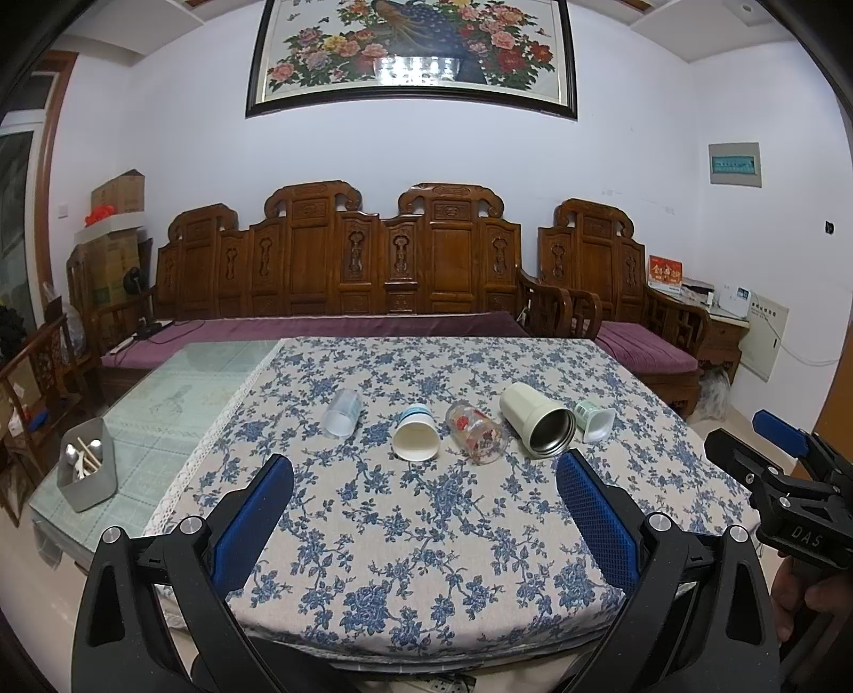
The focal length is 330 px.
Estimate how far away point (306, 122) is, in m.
1.30
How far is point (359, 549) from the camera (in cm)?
33.7
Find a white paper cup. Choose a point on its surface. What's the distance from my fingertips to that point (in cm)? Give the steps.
Where the fingertips would meet: at (425, 447), depth ≈ 13.1 cm
White paper cup: at (416, 438), depth ≈ 47.8 cm
Forward = object depth - fingertip depth = 47.8 - 13.1 = 34.7 cm
Right of the fingertips ≈ -1.5 cm
Down from the fingertips ≈ 7.9 cm
Distance = sqrt(forward^2 + right^2 + down^2) = sqrt(34.7^2 + (-1.5)^2 + 7.9^2) = 35.6 cm
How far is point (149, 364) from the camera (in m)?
1.00
